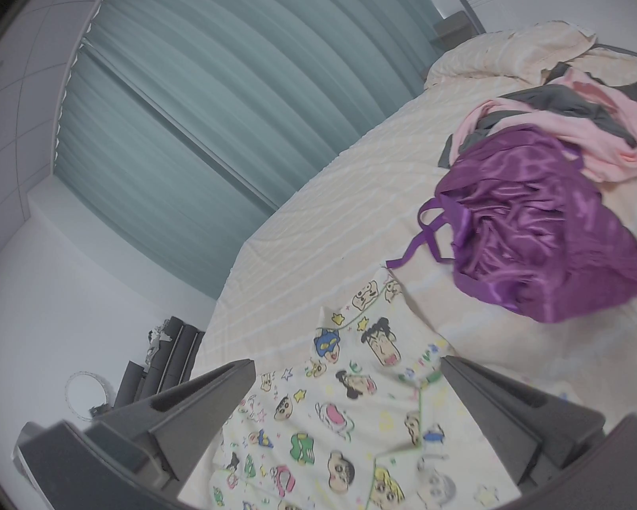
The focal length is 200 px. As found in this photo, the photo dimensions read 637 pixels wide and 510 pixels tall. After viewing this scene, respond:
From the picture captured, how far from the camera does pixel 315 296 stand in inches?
16.54

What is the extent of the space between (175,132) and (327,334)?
1.697 metres

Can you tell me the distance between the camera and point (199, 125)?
3.866 feet

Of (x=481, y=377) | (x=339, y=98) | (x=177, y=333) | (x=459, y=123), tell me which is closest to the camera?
(x=481, y=377)

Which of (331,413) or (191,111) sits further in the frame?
(191,111)

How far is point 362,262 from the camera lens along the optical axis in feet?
1.209

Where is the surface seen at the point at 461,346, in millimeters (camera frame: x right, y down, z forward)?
(142, 92, 165)

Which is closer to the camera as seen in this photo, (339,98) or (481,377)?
(481,377)

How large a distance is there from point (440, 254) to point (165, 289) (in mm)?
2668

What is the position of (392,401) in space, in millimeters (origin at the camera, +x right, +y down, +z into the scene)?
(74, 153, 176)

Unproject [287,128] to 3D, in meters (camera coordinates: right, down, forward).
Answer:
(-0.214, -0.803, 1.200)

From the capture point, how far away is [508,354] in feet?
0.413

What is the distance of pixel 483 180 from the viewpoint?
0.556 feet

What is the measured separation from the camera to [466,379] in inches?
2.32

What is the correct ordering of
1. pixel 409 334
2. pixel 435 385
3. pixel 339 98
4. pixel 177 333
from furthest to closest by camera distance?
pixel 177 333 > pixel 339 98 > pixel 409 334 > pixel 435 385

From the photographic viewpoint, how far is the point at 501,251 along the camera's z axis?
155 mm

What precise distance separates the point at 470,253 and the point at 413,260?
0.098 metres

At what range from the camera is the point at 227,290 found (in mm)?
1050

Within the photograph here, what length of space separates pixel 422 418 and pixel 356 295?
213 millimetres

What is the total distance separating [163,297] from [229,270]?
34.91 inches

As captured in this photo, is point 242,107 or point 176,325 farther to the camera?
point 176,325

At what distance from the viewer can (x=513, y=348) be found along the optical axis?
0.125 meters

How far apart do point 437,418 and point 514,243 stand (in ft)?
0.564
